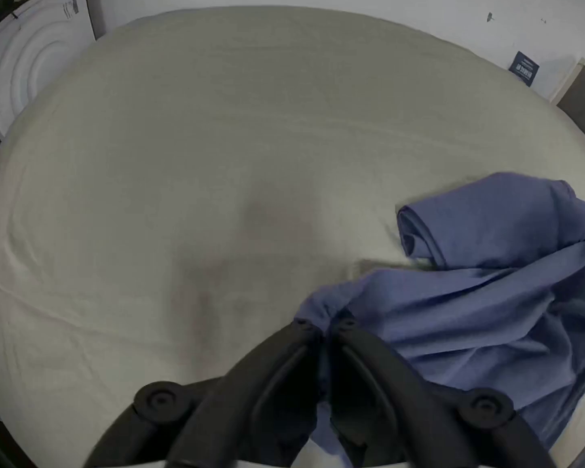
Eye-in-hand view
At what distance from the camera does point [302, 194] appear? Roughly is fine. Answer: I'd estimate 17 centimetres.
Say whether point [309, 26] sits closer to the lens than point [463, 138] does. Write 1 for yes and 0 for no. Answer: 0
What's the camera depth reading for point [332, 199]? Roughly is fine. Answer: The camera is 17 centimetres from point [332, 199].
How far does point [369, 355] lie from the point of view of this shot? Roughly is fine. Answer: It's roughly 7 centimetres from the lens.
